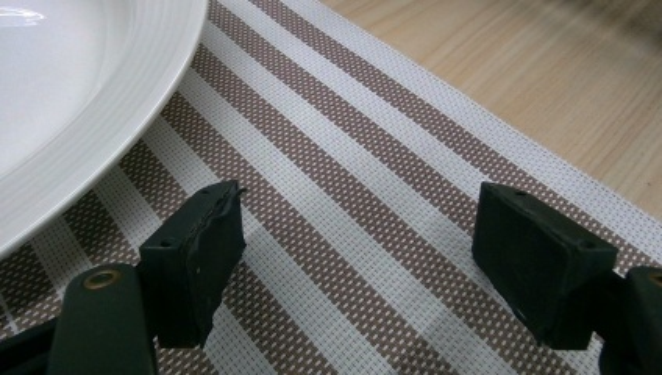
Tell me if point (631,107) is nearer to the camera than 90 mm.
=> No
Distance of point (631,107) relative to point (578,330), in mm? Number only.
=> 114
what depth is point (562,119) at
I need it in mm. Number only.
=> 129
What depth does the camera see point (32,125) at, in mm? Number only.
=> 122
